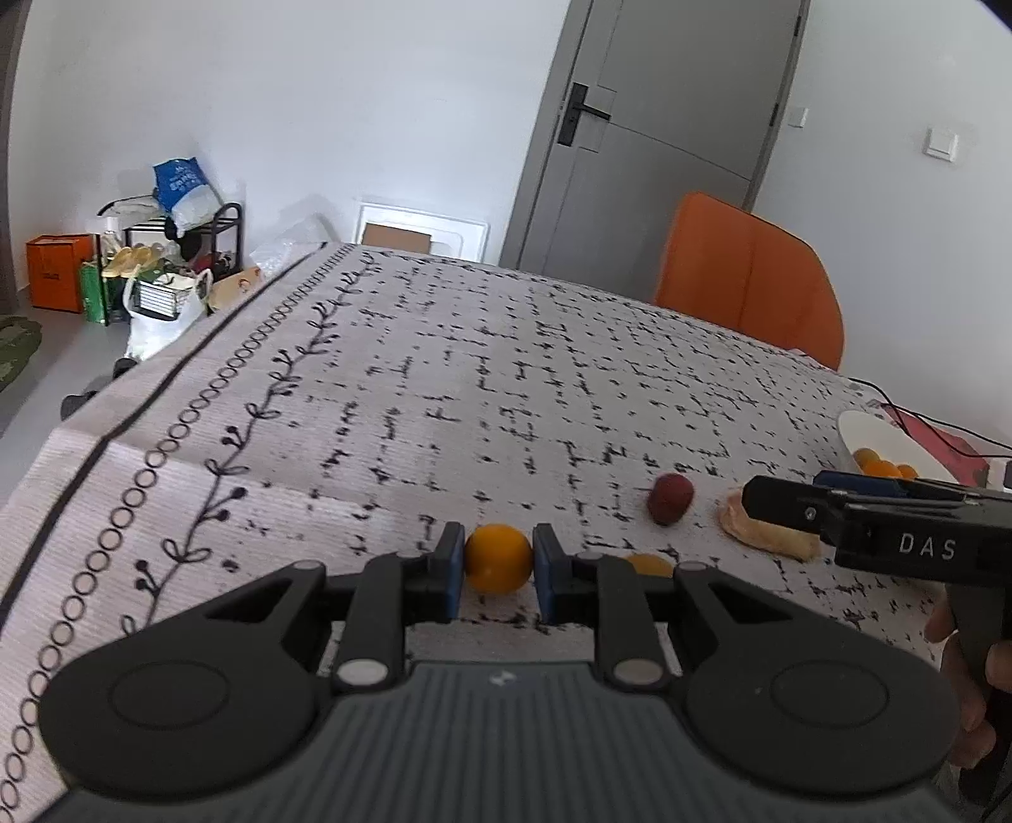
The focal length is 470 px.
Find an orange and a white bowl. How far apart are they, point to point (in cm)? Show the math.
Orange: at (497, 552), depth ~ 13.2 cm
White bowl: at (862, 430), depth ~ 31.1 cm
Offset across the image ~ 30.7 cm
Depth offset = 31.1 - 13.2 = 17.9 cm
Total distance = sqrt(offset across the image**2 + depth offset**2) = sqrt(30.7**2 + 17.9**2) = 35.5 cm
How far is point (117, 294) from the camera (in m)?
1.43
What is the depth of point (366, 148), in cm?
141.2
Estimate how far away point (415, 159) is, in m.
1.45
